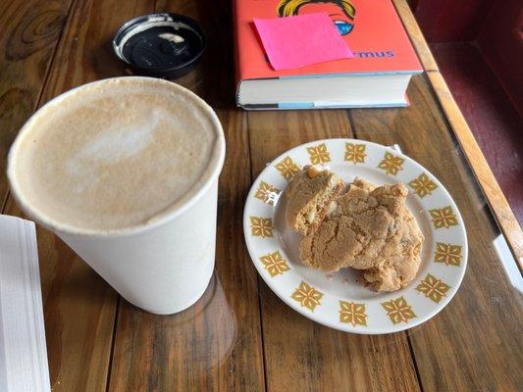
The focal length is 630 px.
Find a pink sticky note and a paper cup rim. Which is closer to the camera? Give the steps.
Pink sticky note: pixel (301, 40), depth ≈ 51.6 cm
Paper cup rim: pixel (154, 220), depth ≈ 30.5 cm
Depths: 30.5 < 51.6
Closer: paper cup rim
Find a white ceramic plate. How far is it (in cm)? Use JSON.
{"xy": [343, 284], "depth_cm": 41.1}
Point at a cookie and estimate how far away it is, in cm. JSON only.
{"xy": [363, 232], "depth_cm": 39.2}
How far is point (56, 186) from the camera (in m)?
0.311
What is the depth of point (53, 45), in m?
0.556
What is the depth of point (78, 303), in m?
0.405
